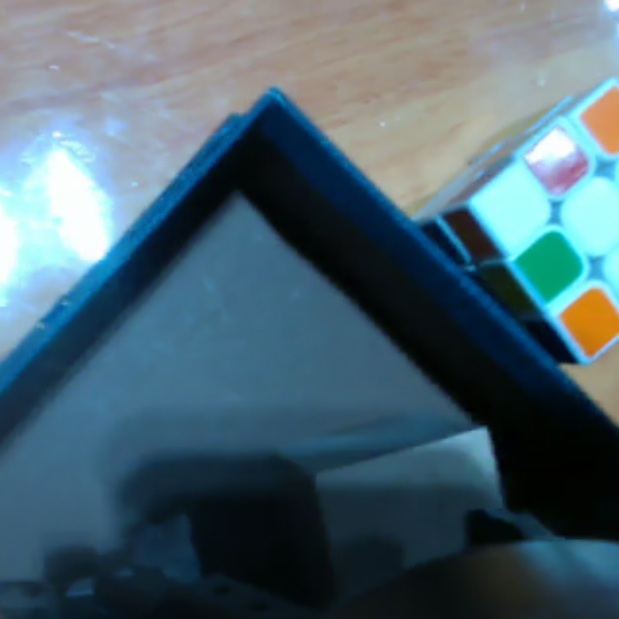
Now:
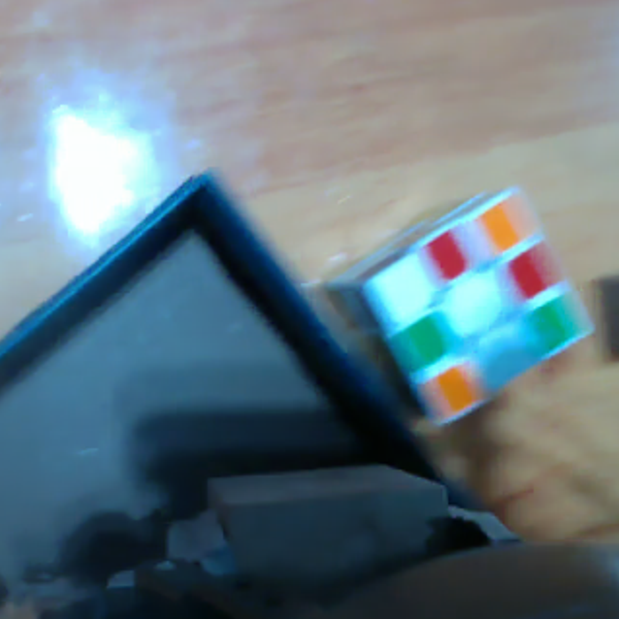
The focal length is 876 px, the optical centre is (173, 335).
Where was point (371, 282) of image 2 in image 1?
[475, 201]
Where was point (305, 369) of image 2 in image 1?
[382, 335]
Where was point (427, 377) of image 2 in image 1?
[559, 309]
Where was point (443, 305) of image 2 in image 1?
[563, 220]
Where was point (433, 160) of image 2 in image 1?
[497, 74]
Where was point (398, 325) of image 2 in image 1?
[514, 250]
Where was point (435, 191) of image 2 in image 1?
[504, 110]
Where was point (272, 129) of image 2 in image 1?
[307, 59]
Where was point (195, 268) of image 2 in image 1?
[237, 231]
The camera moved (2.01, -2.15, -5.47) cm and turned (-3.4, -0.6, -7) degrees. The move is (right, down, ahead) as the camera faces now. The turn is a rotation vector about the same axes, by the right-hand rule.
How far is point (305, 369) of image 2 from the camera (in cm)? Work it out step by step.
In image 1: (382, 335)
Lens distortion: small
Corrected for the turn = (382, 335) rotated by (3.4, 0.6, 7) degrees = (394, 309)
Shift in x = 394 - 305 = 89 px
Pixels from centre = 394 - 173 = 221 px
Depth = (focal length × move right - pixels from centre × move ahead) / shift = (876 × 2.01 - 221 × (-5.47)) / 89 = (1760.76 - (-1208.87)) / 89 = 2969.63 / 89 = 33.4 cm
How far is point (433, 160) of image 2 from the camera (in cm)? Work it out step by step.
In image 1: (497, 74)
Lens distortion: small
Corrected for the turn = (497, 74) rotated by (3.4, 0.6, 7) degrees = (547, 59)
Shift in x = 547 - 433 = 114 px
Pixels from centre = 547 - 173 = 374 px
Depth = (focal length × move right - pixels from centre × move ahead) / shift = (876 × 2.01 - 374 × (-5.47)) / 114 = (1760.76 - (-2045.78)) / 114 = 3806.54 / 114 = 33.4 cm
